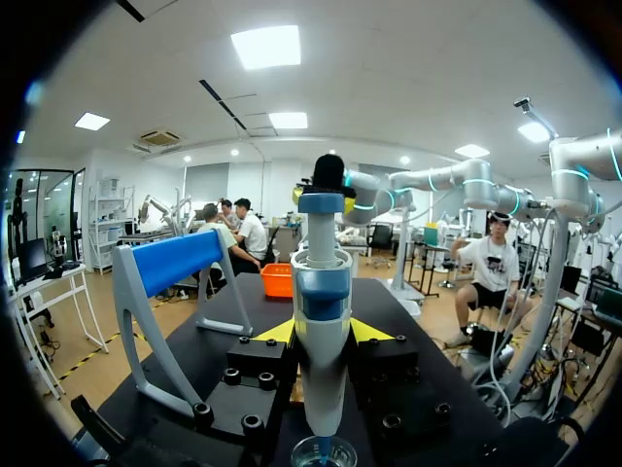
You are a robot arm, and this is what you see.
<question>Determine whether the surface at (357, 284) is positioned at a distance of less than 4 feet from the camera.</question>
<answer>yep</answer>
<question>Please verify whether the lens is less than 0.95 feet from the surface at (288, 316).</question>
<answer>nope</answer>
<question>Which one's further back, the surface at (158, 145) or the surface at (192, 332)? Reply in plain English.</question>
<answer>The surface at (158, 145) is deeper.</answer>
<question>nearer the camera? the surface at (171, 222) or the surface at (437, 152)
Reply in plain English.</question>
<answer>Pretty sure it's the surface at (171, 222).</answer>
<question>Find the distance between the surface at (163, 210) and the camera. Reply in plain English.</question>
<answer>Around 7.2 feet.</answer>
